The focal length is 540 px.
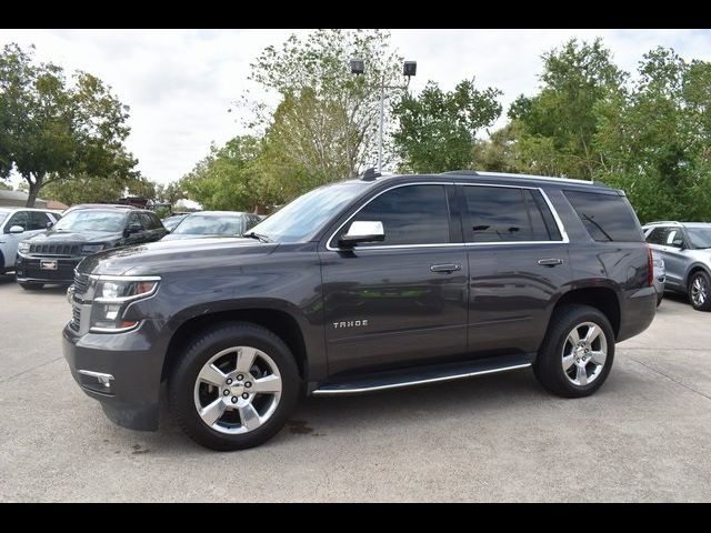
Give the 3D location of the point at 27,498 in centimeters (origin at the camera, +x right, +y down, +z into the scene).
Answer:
(-179, 127, 297)

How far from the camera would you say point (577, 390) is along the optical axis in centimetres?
478

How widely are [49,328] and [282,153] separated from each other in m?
19.8

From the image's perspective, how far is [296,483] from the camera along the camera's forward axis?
10.5 feet

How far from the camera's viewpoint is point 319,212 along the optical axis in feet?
14.2

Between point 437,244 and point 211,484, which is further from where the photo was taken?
point 437,244

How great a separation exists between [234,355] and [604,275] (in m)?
3.32

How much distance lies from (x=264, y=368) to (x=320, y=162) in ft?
70.6

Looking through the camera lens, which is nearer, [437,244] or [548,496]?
[548,496]

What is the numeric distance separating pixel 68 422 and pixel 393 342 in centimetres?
251

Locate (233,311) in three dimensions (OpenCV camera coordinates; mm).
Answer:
(-825, 305, 3684)

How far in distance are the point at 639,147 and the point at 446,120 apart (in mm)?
6758

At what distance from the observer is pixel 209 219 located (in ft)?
38.3

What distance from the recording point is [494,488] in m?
3.17

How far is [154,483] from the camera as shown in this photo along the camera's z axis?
10.4 feet

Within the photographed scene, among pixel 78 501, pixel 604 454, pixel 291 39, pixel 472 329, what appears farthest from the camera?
pixel 291 39

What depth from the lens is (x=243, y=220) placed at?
1161 cm

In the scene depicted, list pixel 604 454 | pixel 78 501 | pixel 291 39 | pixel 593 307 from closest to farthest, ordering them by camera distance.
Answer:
pixel 78 501
pixel 604 454
pixel 593 307
pixel 291 39

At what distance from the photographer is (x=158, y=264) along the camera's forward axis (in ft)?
11.5

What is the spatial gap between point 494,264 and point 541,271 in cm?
48

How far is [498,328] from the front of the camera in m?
4.39

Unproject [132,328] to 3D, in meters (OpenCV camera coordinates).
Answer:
(-1.39, 0.38, 3.39)
